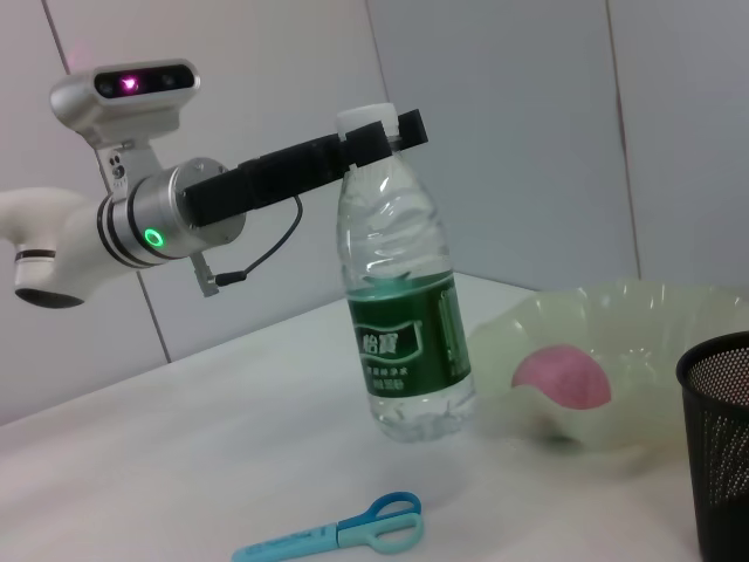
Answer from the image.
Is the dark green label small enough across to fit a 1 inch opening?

Nope.

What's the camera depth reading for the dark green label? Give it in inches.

14.2 inches.

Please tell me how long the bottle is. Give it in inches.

5.8 inches.

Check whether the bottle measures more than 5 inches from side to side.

Nope.

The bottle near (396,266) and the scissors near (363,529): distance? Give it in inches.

7.0 inches.

